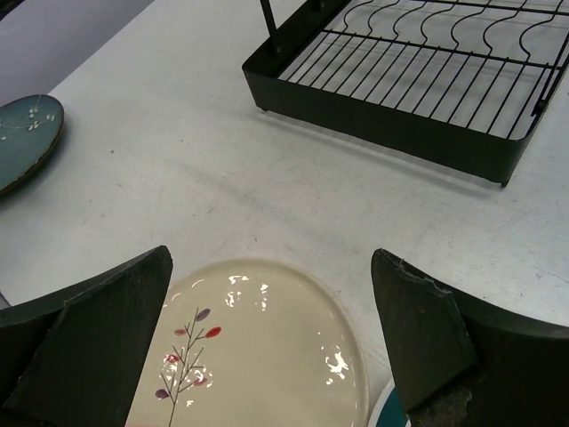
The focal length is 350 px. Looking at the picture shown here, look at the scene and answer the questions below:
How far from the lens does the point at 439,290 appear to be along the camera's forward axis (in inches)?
3.81

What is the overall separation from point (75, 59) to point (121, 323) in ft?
2.433

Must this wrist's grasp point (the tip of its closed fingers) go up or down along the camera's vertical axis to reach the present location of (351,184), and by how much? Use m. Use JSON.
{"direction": "up", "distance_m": 0.050}

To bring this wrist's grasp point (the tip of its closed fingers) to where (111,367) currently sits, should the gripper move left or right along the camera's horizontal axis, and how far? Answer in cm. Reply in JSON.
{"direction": "left", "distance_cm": 4.4}

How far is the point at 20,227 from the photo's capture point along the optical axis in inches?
17.39

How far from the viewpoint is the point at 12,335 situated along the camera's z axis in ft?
0.211

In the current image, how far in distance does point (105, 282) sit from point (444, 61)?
0.414 meters

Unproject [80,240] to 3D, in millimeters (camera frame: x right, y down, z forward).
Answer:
(-238, 25, 403)

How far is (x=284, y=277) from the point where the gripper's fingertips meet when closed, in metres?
0.164

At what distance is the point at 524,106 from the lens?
0.331m

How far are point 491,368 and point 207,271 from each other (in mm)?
286

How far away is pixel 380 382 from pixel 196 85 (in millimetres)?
441

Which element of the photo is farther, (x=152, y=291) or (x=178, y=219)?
(x=178, y=219)

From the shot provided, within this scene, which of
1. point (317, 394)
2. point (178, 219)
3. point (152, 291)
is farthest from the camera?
point (178, 219)

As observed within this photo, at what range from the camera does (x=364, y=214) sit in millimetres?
325

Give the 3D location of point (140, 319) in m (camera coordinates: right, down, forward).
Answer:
(-0.050, 0.035, 0.120)

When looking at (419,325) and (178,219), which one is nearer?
(419,325)

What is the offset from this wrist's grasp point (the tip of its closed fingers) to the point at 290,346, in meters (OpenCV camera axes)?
(0.011, 0.085, 0.128)

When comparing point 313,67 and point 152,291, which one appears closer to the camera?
point 152,291

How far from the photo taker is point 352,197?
1.111 ft

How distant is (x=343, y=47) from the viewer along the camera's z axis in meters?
0.437

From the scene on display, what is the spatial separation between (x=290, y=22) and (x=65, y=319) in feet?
1.378

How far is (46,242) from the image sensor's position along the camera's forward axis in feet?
1.364

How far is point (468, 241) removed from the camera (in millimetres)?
287

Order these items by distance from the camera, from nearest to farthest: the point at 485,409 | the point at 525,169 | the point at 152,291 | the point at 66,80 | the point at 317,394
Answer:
the point at 485,409
the point at 152,291
the point at 317,394
the point at 525,169
the point at 66,80

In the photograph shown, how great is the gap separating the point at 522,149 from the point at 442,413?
244 millimetres

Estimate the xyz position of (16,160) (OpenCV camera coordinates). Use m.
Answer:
(-0.396, -0.086, 0.507)
